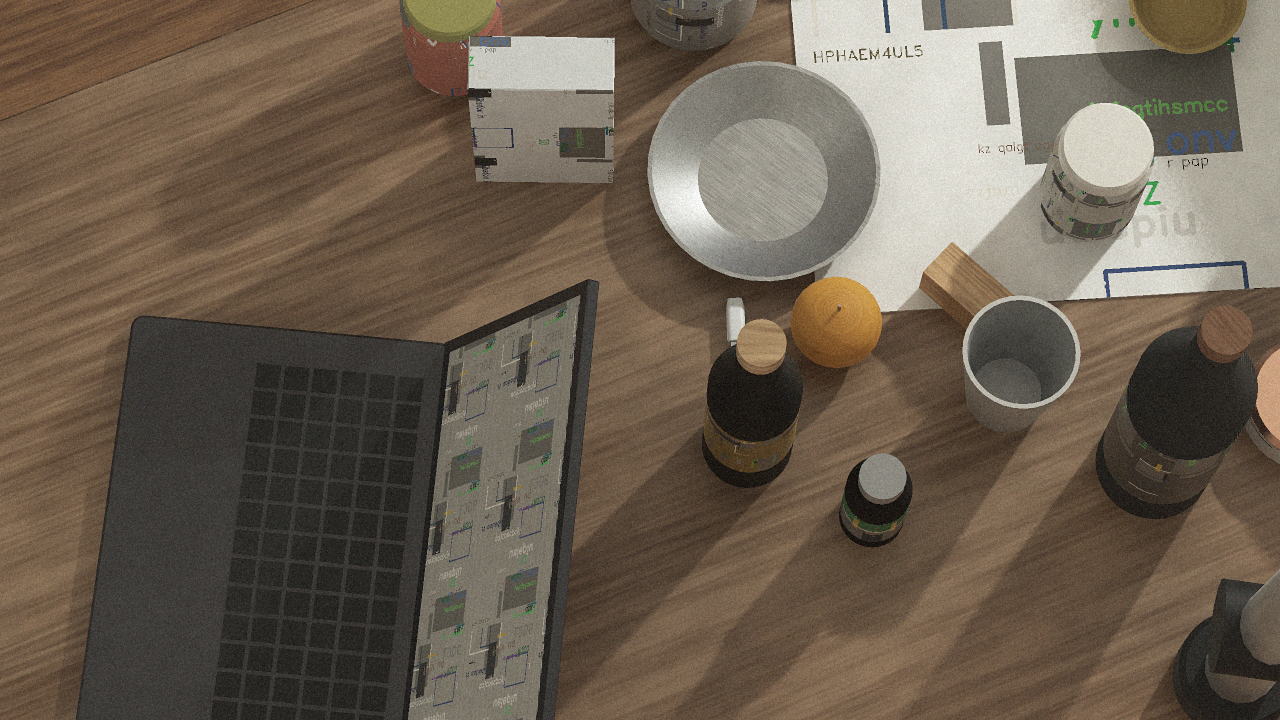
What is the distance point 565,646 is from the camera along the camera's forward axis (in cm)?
239.3

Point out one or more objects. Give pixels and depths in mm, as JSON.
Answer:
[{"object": "bottle", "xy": [875, 500], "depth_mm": 2325}]

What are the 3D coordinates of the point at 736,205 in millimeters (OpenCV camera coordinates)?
(65, -104, 2475)

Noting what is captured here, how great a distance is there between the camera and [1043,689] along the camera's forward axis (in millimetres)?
2388

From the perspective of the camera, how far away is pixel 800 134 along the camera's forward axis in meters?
2.490

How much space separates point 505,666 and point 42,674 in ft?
1.090

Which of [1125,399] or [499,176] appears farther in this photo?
[499,176]

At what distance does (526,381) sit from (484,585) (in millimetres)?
131

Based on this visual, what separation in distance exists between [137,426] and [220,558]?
0.106 m

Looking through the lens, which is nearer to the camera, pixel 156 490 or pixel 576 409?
pixel 576 409

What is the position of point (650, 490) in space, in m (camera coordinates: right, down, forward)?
(0.007, 0.086, 2.424)

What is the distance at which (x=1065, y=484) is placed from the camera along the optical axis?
2428mm

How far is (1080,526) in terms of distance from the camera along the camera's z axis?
95.28 inches

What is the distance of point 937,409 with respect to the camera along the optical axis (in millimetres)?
2442

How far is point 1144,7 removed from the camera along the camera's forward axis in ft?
8.254

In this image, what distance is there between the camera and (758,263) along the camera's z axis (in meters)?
2.452

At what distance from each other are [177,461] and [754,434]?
0.394m
